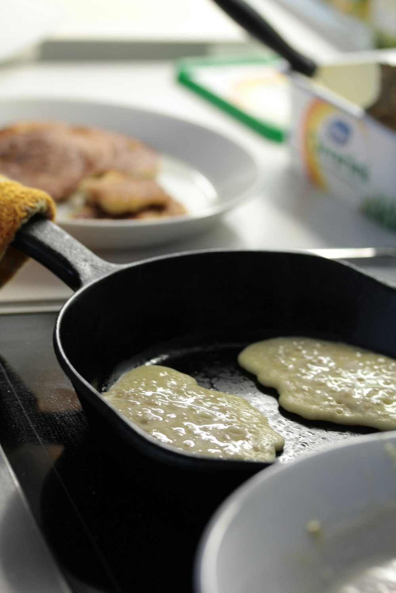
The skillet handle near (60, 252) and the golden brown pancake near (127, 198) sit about 25 cm from each other.
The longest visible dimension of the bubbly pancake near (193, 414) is 11 cm.
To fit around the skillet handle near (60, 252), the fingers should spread 3 cm.
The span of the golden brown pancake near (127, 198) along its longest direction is 10 cm.
